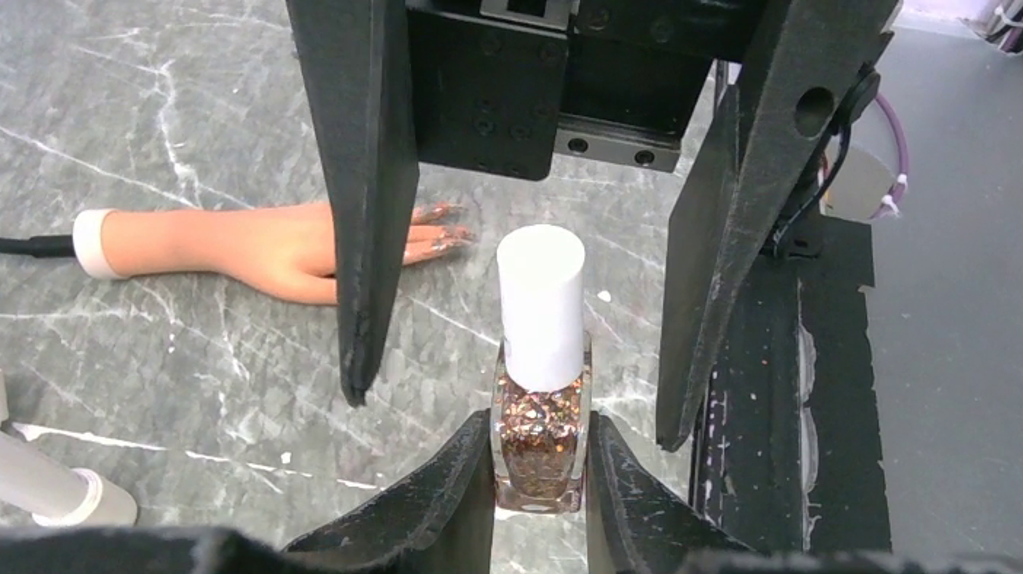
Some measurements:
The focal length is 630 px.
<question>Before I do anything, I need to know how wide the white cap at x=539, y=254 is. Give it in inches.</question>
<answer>0.6 in</answer>
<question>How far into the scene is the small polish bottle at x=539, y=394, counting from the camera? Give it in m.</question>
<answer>0.128 m</answer>
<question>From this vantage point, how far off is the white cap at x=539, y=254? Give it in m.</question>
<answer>0.109 m</answer>
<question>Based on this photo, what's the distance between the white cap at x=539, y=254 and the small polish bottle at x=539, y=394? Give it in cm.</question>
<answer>3.2 cm</answer>
